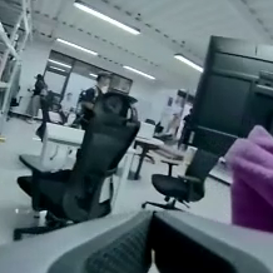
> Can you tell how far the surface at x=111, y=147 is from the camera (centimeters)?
104.7 centimeters.
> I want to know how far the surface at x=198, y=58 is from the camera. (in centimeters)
394.2 centimeters.
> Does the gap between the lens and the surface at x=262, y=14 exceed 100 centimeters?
Yes.
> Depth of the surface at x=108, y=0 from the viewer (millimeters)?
2781 millimeters.
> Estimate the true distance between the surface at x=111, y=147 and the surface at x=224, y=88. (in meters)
0.705 meters.
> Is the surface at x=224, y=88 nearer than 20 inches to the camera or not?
No.
